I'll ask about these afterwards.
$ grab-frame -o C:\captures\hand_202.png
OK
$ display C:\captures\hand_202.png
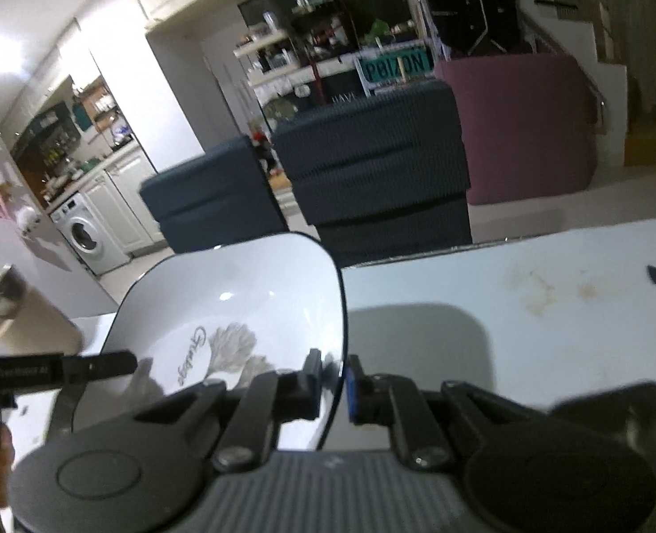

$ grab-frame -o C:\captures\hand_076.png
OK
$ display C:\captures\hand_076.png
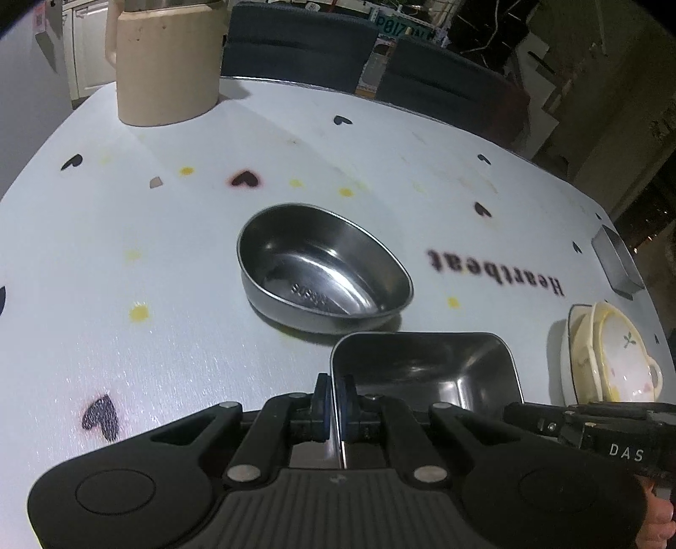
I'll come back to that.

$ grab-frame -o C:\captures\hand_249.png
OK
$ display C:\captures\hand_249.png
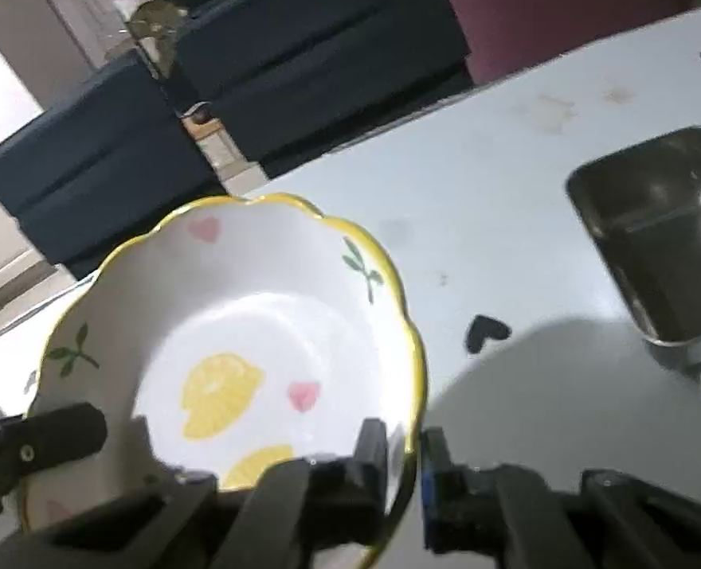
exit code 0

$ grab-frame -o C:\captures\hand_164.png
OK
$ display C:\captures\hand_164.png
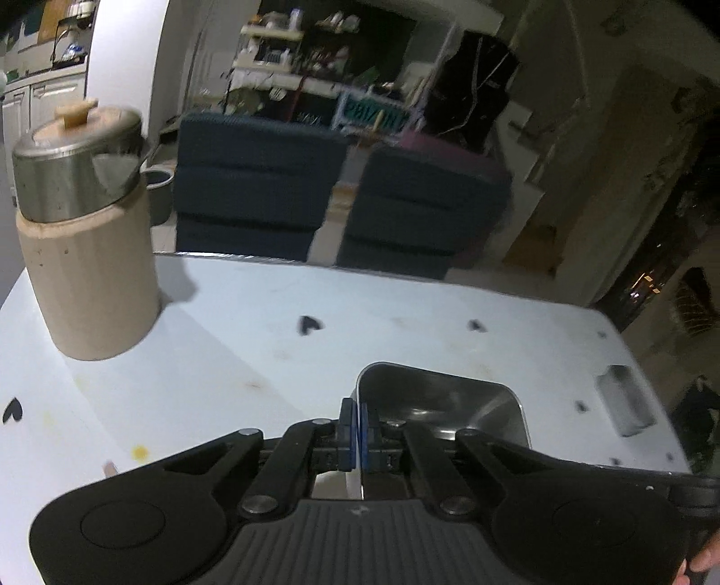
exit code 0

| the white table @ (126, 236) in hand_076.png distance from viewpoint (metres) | 0.2 |
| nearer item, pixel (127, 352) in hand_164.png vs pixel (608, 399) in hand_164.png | pixel (127, 352) in hand_164.png |
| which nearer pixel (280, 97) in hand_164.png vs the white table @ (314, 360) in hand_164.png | white table @ (314, 360) in hand_164.png |
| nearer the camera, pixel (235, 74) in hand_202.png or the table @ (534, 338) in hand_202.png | table @ (534, 338) in hand_202.png |
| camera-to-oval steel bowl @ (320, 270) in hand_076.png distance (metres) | 0.2 |
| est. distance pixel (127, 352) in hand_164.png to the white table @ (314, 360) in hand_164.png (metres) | 0.2 |
